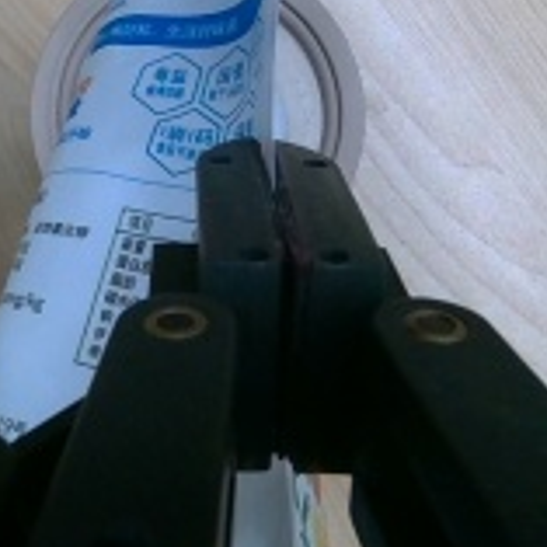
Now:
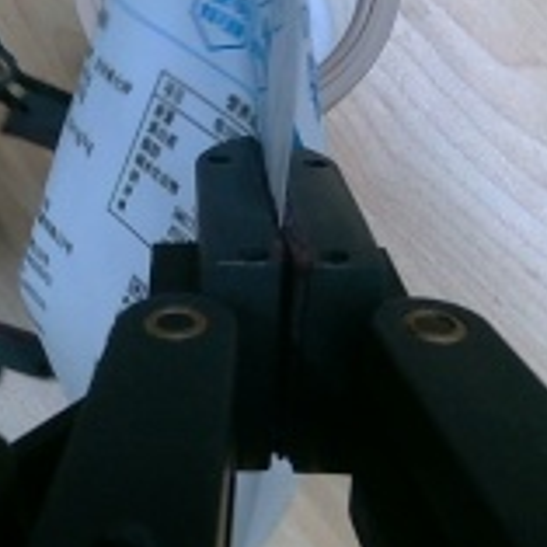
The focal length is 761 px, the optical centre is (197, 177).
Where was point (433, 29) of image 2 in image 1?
[390, 126]
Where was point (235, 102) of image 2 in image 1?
hidden
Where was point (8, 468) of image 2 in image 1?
on the gripper
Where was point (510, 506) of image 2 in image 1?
on the gripper
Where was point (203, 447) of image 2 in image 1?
on the gripper
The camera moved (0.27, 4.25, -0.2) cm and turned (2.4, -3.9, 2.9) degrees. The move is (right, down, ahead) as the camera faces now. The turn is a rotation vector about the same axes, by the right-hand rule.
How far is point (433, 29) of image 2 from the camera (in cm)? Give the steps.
Match in image 1: (390, 126)
Lens distortion: small
With the camera's turn undone = (390, 126) rotated by (-2.4, 3.9, -2.9) degrees = (444, 146)
Shift in y = 146 - 29 = 117 px
Pixels from centre = 146 - 177 = -31 px
Depth = (focal length * move down - pixels from centre * move ahead) / shift = (761 * 4.25 - (-31) * (-0.2)) / 117 = (3234.25 - 6.2) / 117 = 3228.05 / 117 = 27.6 cm
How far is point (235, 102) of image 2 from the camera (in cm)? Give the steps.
Match in image 1: hidden, so can't triangulate
Depth by eye: about 12.5 cm
